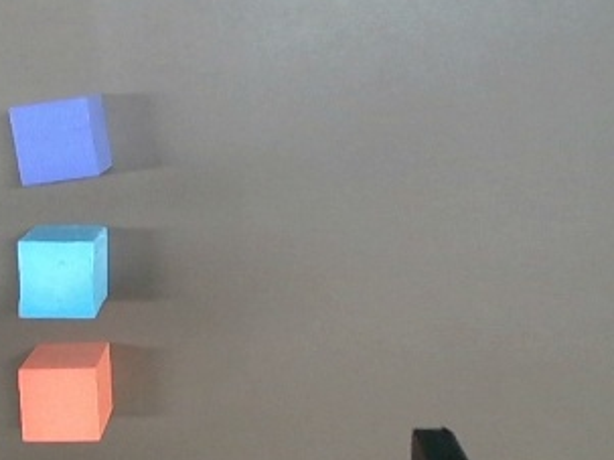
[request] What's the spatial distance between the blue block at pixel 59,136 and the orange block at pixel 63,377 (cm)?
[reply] About 19.1 centimeters.
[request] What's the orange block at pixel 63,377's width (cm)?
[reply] About 7.2 centimeters.
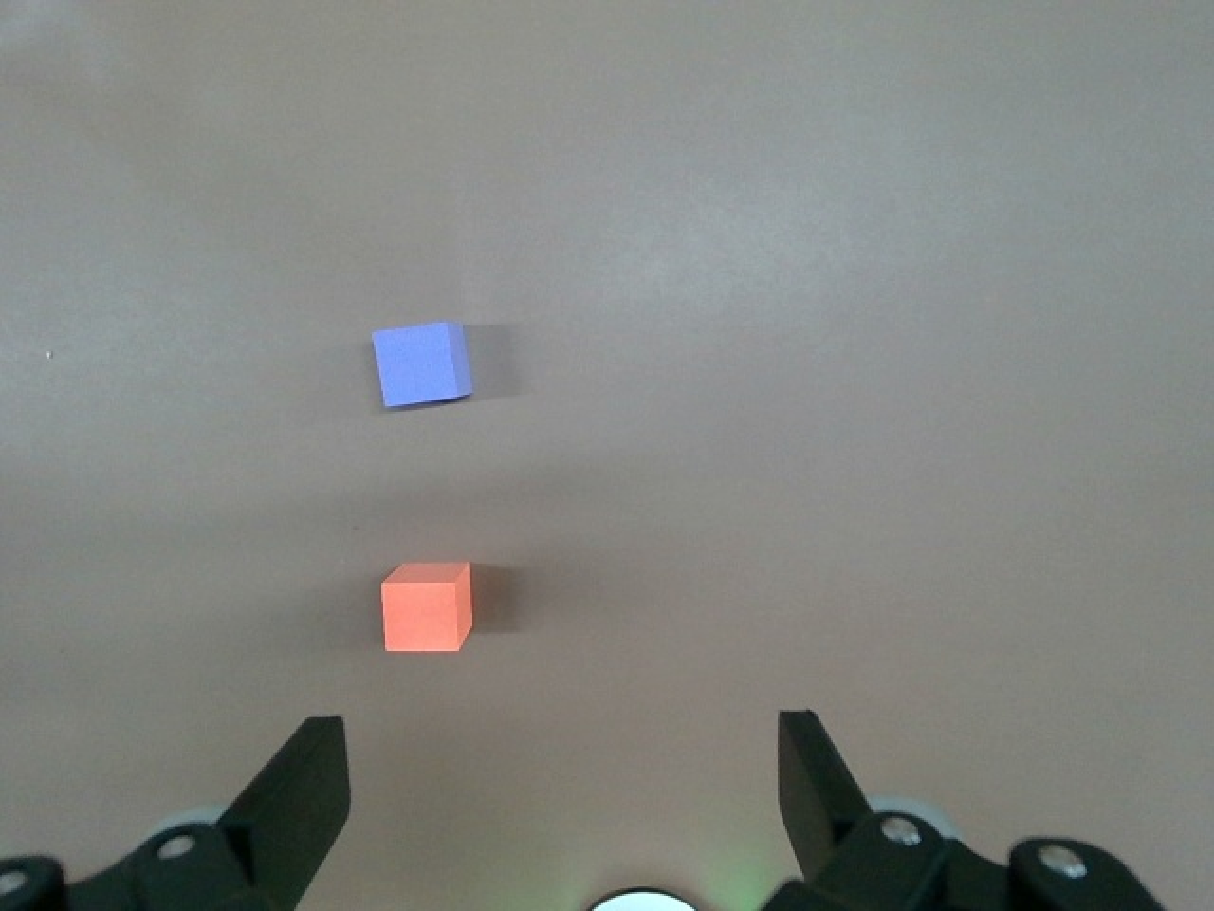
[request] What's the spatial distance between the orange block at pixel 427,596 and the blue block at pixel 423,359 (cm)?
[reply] About 19.6 centimeters.
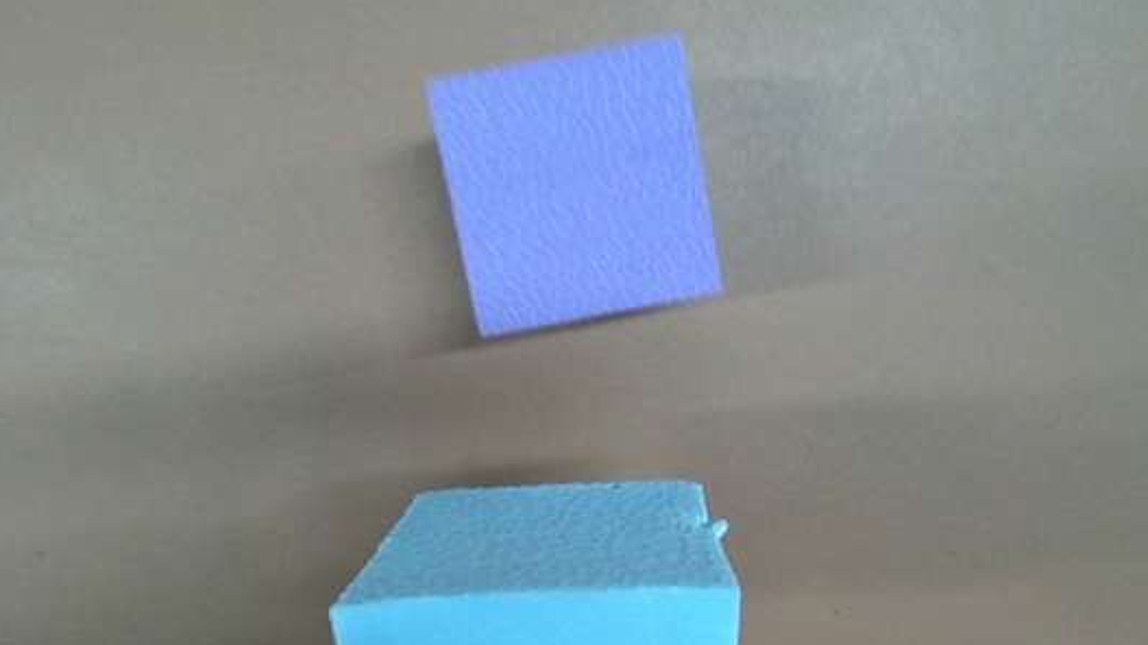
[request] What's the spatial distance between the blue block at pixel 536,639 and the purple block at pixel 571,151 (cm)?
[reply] About 11.9 centimeters.
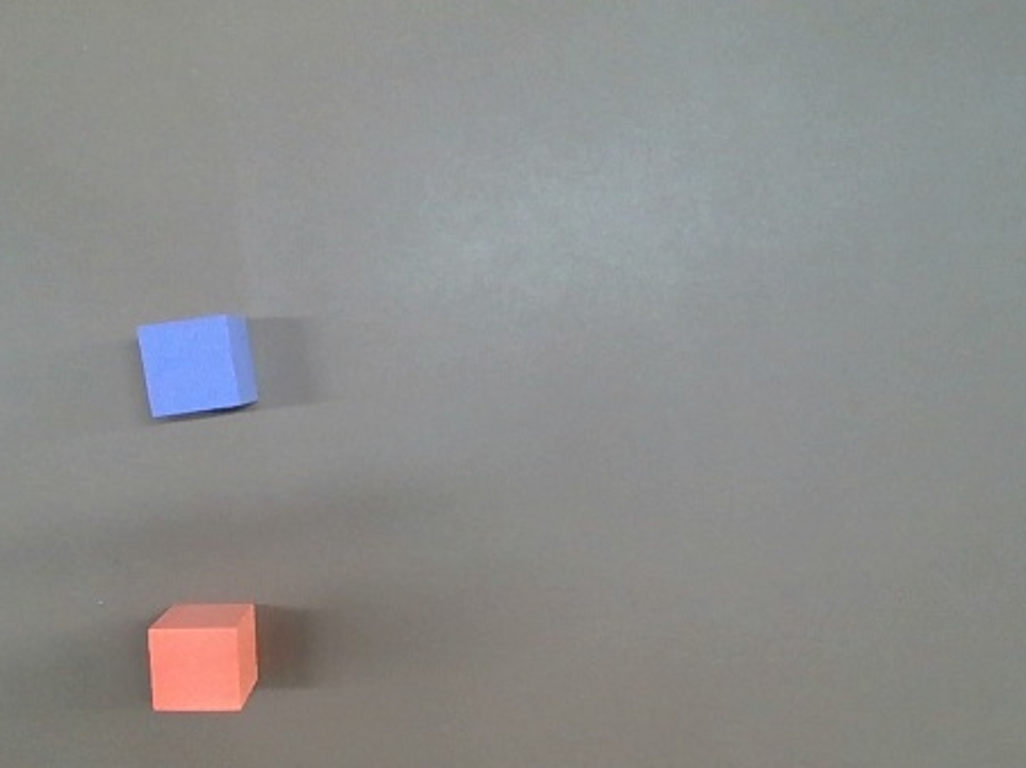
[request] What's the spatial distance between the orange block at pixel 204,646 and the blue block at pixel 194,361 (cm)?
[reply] About 19.6 centimeters.
